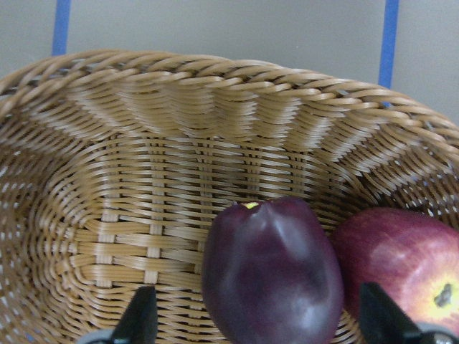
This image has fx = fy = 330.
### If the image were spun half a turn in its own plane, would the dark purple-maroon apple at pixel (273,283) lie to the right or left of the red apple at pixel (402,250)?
Right

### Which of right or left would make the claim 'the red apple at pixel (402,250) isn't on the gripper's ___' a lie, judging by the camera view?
Right

